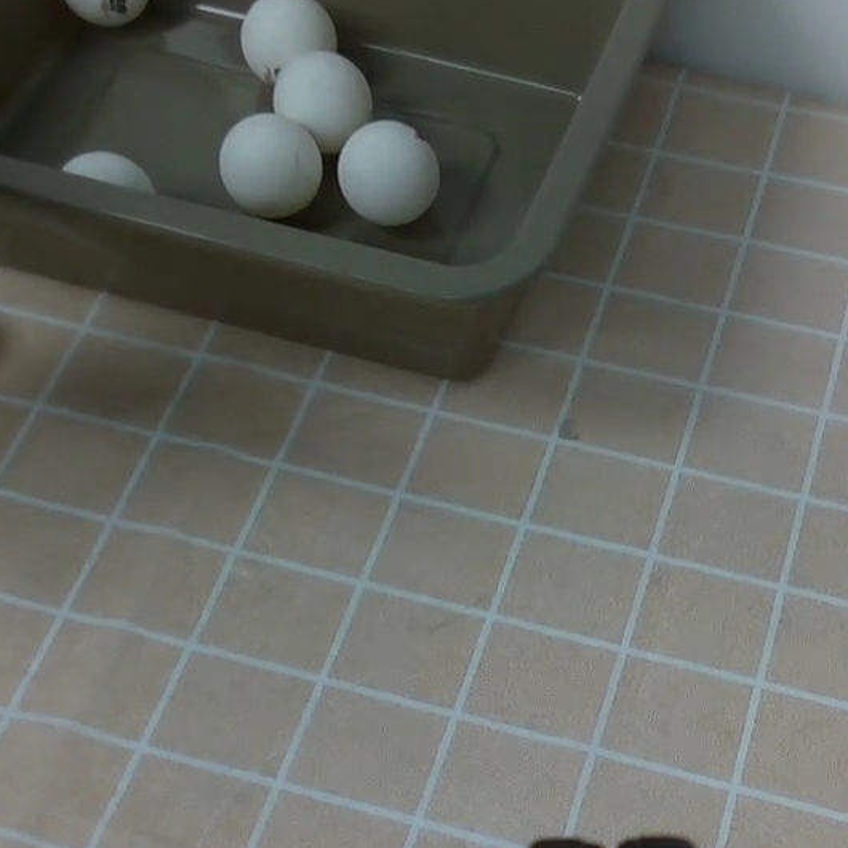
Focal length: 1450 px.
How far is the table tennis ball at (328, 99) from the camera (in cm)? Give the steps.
Actual size ~ 3.8 cm
Opposite edges: (287, 65), (359, 125)
Apparent size = sqrt((359 - 287)**2 + (125 - 65)**2) = 94 px
Depth = focal length * actual size / apparent size = 1450 * 3.8 / 94 = 58.6 cm
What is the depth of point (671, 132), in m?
0.625
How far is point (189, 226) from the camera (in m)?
0.475
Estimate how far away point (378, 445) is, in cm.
54.1
